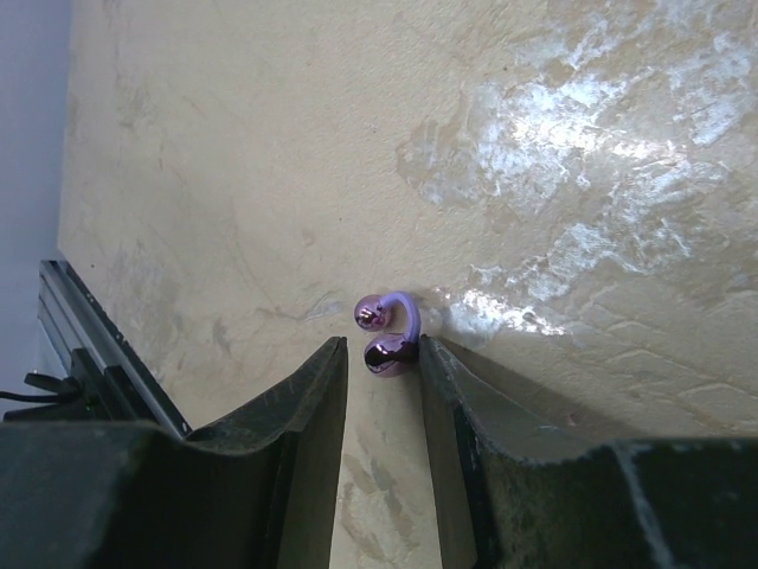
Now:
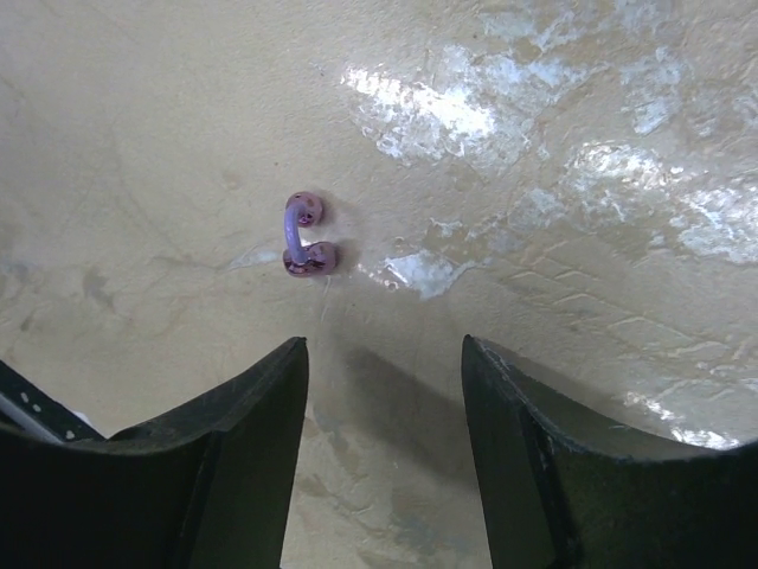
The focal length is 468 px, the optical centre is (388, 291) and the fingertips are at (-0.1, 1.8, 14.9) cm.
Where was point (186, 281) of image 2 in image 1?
[276, 331]
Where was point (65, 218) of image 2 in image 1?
[204, 277]
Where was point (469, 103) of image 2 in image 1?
[503, 139]
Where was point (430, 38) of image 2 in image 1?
[463, 79]
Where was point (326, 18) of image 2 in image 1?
[376, 80]
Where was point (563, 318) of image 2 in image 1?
[619, 380]
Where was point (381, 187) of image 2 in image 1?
[425, 235]
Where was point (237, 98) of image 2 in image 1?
[312, 164]
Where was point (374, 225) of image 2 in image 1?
[420, 274]
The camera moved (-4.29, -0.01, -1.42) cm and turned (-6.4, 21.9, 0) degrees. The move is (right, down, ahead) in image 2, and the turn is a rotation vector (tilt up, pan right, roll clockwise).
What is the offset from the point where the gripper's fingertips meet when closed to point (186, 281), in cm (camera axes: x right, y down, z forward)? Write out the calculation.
Match in image 1: (276, 331)
Lens distortion: small
Corrected for the turn = (276, 331) rotated by (6.4, -21.9, 0) degrees = (57, 281)
Shift in x = 57 − 186 = -129 px
Pixels from centre = 57 − 388 = -331 px
Depth = (focal length × move right − pixels from centre × move ahead) ÷ shift = (468 × (-4.29) − (-331) × (-1.42)) ÷ (-129) = (-2007.72 − 470.02) ÷ (-129) = -2477.74 ÷ (-129) = 19.2 cm
Right of the camera = (x − centre x) × depth ÷ focal length = (186 − 388) × 19.2 ÷ 468 = -8.3 cm
Down from the camera = (y − centre y) × depth ÷ focal length = (281 − 291) × 19.2 ÷ 468 = -0.4 cm
From the fingertips = (right, down, depth) − fingertips = (-8.3, -0.4, 19.2) − (-0.1, 1.8, 14.9) = (-8.2, -2.2, 4.3) cm
Would closing now pinch that exact spot? no
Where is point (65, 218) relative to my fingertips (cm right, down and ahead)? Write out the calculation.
Match in image 1: (204, 277)
Lens distortion: small
Corrected for the turn = (204, 277) rotated by (6.4, -21.9, 0) degrees = (-58, 212)
Shift in x = -58 − 65 = -123 px
Pixels from centre = -58 − 388 = -446 px
Depth = (focal length × move right − pixels from centre × move ahead) ÷ shift = (468 × (-4.29) − (-446) × (-1.42)) ÷ (-123) = (-2007.72 − 633.32) ÷ (-123) = -2641.04 ÷ (-123) = 21.5 cm
Right of the camera ≈ -15.1 cm
Down from the camera ≈ -3.4 cm
From the fingertips = (right, down, depth) − fingertips = (-15.1, -3.4, 21.5) − (-0.1, 1.8, 14.9) = (-15.0, -5.2, 6.6) cm
Would closing now pinch that exact spot? no
